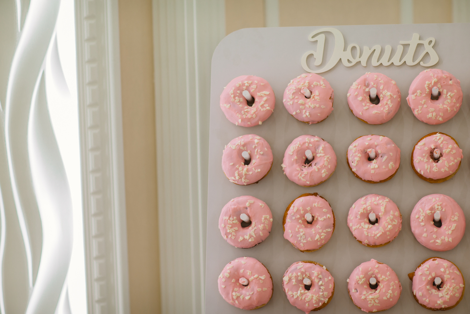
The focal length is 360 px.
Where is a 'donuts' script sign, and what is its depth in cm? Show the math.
Pixel: (367, 52)
Opposite edges: (306, 52), (436, 53)
Size in the image = √((436 − 306)² + (53 − 52)²) = 130 px
Actual size ≈ 20.5 cm
Distance from the camera = focal length × actual size ÷ size in the image = 360 × 20.5 ÷ 130 = 56.8 cm
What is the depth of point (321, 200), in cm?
54.5
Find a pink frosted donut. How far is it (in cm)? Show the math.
Pixel: (439, 104)
Opposite edges: (421, 121), (448, 72)
Size in the image = √((448 − 421)² + (121 − 72)²) = 56 px
Actual size ≈ 8.3 cm
Distance from the camera = focal length × actual size ÷ size in the image = 360 × 8.3 ÷ 56 = 53.4 cm
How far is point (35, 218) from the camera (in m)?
0.59
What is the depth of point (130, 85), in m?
0.65
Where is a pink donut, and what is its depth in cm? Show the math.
Pixel: (446, 224)
Opposite edges: (423, 197), (452, 248)
Size in the image = √((452 − 423)² + (248 − 197)²) = 59 px
Actual size ≈ 8.6 cm
Distance from the camera = focal length × actual size ÷ size in the image = 360 × 8.6 ÷ 59 = 52.5 cm
